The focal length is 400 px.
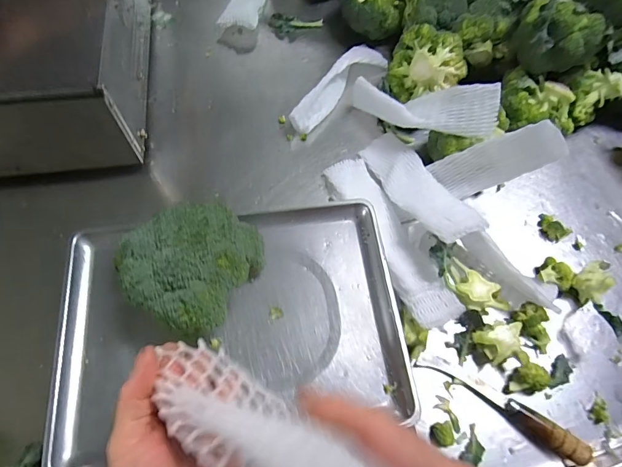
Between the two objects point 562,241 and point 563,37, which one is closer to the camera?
point 563,37

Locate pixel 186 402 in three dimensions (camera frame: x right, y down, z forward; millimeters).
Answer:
(-70, 95, 225)

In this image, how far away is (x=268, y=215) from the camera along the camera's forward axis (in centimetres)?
46.2

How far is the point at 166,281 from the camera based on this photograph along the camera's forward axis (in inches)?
13.37

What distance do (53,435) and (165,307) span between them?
6.24 inches

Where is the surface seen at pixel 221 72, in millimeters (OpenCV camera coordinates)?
(-158, -285, 703)

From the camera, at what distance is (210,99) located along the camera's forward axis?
67.2 centimetres

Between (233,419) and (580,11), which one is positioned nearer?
(233,419)

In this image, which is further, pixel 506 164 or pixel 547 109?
pixel 547 109

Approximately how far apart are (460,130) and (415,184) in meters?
0.091

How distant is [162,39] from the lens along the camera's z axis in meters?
0.722

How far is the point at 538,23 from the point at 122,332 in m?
0.645

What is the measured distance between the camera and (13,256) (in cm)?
56.2

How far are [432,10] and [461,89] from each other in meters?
0.198

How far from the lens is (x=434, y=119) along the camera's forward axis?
0.550m

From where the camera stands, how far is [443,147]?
1.860 feet

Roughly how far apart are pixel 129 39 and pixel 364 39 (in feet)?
1.325

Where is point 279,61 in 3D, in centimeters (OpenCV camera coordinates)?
(-5.8, -31.5, 73.2)

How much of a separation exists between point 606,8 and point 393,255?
44.1 centimetres

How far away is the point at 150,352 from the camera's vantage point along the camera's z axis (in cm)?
24.6

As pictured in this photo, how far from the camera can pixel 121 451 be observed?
0.742 feet

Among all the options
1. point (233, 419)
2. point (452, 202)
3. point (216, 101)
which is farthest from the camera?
point (216, 101)

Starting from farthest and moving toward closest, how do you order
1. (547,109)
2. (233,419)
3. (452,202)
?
(547,109) → (452,202) → (233,419)
